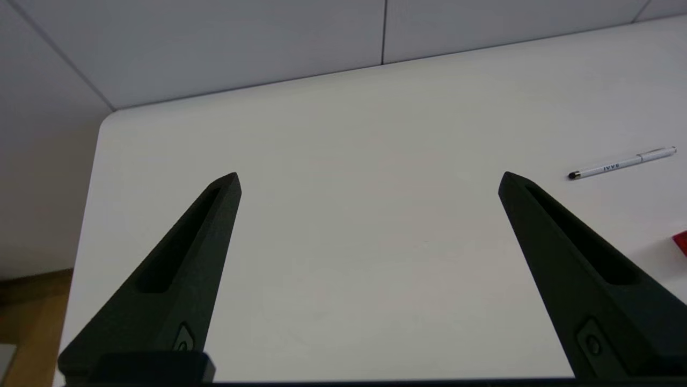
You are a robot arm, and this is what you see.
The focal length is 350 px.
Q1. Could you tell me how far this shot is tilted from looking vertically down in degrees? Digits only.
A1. 28

